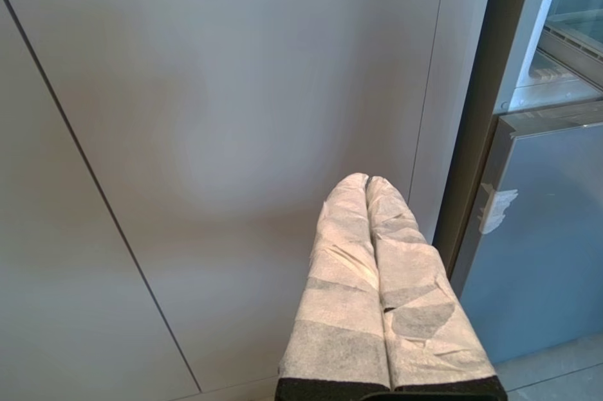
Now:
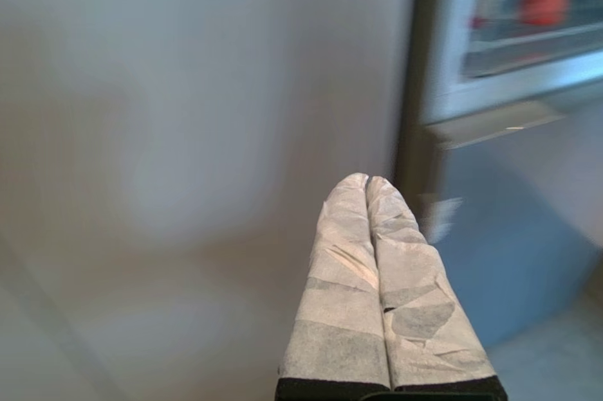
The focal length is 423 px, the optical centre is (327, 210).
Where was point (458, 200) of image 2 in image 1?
[513, 193]
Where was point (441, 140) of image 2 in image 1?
[504, 131]
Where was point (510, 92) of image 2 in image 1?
[578, 91]
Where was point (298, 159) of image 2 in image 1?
[364, 137]
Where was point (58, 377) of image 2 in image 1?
[132, 313]
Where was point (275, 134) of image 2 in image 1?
[345, 112]
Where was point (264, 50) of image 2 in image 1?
[345, 32]
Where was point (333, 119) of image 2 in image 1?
[400, 102]
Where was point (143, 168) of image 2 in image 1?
[228, 130]
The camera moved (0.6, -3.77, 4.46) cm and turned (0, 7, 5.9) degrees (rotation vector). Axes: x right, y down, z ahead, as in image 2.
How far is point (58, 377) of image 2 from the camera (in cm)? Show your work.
In image 1: (132, 313)
Lens distortion: small
Corrected for the turn = (132, 313) rotated by (0, -7, -5.9) degrees = (78, 343)
Parallax in y = 343 − 377 = -34 px
Pixels from centre = 343 − 210 = 133 px
Depth = (focal length × move down − pixels from centre × move ahead) / parallax = (423 × (-3.77) − 133 × 4.46) / (-34) = (-1594.71 − 593.18) / (-34) = -2187.89 / (-34) = 64.3 cm
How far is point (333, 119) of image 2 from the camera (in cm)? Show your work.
In image 1: (400, 102)
Lens distortion: small
Corrected for the turn = (400, 102) rotated by (0, -7, -5.9) degrees = (336, 99)
Parallax in y = 99 − 119 = -20 px
Pixels from centre = 99 − 210 = -111 px
Depth = (focal length × move down − pixels from centre × move ahead) / parallax = (423 × (-3.77) − (-111) × 4.46) / (-20) = (-1594.71 − (-495.06)) / (-20) = -1099.65 / (-20) = 55.0 cm
